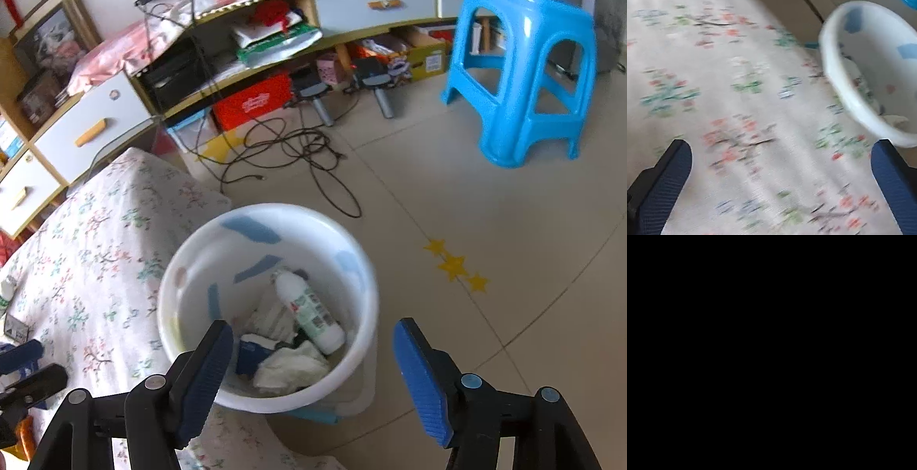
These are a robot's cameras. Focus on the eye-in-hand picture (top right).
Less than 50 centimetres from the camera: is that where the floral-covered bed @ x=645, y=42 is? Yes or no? Yes
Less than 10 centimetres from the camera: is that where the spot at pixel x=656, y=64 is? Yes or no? No
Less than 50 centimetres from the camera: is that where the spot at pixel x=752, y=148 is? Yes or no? Yes
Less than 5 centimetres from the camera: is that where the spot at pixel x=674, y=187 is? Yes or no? No
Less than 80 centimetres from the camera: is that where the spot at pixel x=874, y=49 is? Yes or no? Yes
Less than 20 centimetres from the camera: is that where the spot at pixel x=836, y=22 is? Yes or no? No
